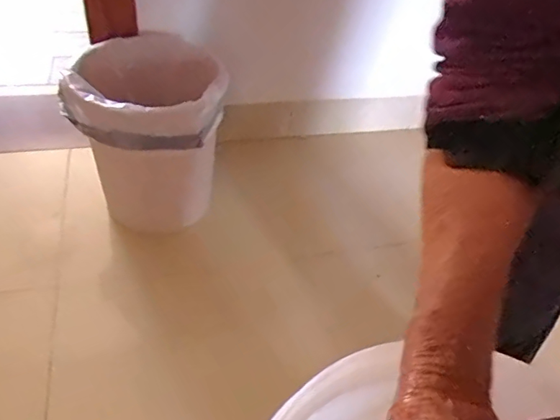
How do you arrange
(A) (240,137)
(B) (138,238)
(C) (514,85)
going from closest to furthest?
(C) (514,85) < (B) (138,238) < (A) (240,137)

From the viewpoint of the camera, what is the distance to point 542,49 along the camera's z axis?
0.261m

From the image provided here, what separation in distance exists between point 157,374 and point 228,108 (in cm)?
58.6

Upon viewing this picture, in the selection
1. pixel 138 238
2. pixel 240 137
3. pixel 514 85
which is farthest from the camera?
pixel 240 137

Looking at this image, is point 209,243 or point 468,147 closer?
point 468,147

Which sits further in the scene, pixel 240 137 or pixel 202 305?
pixel 240 137

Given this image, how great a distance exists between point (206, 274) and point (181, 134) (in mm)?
322

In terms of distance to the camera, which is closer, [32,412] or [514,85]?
[514,85]

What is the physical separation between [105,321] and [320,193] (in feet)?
1.616

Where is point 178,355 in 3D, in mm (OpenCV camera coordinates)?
(-212, 304, 1051)

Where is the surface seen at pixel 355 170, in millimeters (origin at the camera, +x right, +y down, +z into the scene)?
(160, -83, 1066)

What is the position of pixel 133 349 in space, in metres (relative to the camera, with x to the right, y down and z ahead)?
(-0.295, 0.280, 1.014)

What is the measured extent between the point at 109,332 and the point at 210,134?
44.5 cm

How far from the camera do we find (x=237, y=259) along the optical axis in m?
1.018

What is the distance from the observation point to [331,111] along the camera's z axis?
4.043ft

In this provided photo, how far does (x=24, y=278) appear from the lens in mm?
1241

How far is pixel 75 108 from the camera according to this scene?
722mm

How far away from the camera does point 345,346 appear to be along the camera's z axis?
1.114 meters

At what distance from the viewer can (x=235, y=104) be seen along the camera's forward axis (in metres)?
1.117

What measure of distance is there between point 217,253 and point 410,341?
0.754m

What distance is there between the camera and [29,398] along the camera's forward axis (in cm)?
93.0

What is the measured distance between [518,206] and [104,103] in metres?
0.638

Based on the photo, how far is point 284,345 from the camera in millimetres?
1102
